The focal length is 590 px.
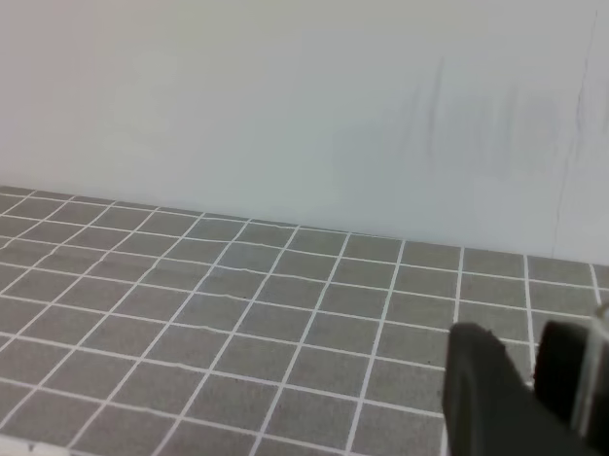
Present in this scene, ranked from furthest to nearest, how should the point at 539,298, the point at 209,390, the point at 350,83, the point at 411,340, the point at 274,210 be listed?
1. the point at 274,210
2. the point at 350,83
3. the point at 539,298
4. the point at 411,340
5. the point at 209,390

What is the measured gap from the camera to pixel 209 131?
1.732 feet

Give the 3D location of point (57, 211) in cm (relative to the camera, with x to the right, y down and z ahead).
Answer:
(-24.0, -1.6, 57.5)

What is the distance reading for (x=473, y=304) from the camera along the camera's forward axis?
427mm

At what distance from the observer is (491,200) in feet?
1.572

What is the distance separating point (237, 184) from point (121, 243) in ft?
0.382

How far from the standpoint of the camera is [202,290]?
44.8 centimetres

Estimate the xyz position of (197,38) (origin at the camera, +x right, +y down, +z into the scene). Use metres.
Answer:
(-0.087, -0.155, 0.490)

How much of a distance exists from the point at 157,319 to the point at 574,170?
32.4 cm

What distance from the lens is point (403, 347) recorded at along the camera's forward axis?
0.385 meters

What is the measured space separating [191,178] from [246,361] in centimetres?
23.6

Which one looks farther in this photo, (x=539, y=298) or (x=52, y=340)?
(x=539, y=298)

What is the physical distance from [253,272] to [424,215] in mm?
153

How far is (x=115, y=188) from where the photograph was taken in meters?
0.591

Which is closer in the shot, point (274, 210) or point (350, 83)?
point (350, 83)

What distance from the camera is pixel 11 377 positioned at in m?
0.362

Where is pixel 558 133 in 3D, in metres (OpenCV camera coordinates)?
(0.185, -0.068, 0.441)

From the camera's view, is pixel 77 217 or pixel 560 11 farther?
pixel 77 217

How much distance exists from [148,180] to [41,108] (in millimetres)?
123

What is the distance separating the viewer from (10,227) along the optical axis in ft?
1.790

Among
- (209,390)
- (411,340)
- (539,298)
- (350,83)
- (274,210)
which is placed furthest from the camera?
(274,210)

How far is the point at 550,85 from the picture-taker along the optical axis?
1.403 ft

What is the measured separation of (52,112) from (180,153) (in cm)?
13.7
